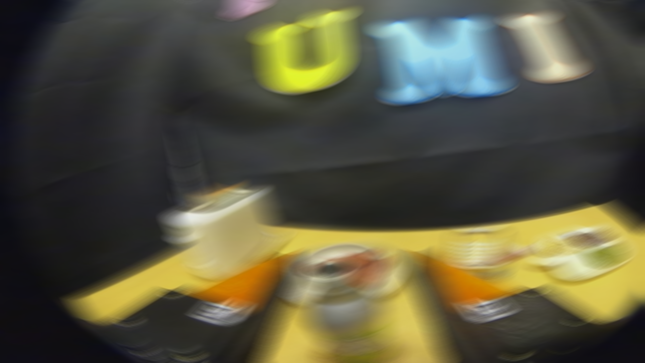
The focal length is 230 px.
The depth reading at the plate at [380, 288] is 12.6 inches.
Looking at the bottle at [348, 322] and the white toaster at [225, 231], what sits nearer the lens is the bottle.
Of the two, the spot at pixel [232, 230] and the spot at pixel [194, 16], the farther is the spot at pixel [194, 16].
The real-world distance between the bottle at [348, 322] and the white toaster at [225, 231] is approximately 14.7 inches.
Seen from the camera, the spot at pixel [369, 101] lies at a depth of 22.3 inches.
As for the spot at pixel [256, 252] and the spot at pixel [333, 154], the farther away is the spot at pixel [333, 154].
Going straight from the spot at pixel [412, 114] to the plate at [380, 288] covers 18.0 inches.
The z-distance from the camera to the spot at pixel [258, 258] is 20.1 inches.
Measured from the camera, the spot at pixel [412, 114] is 20.9 inches away.
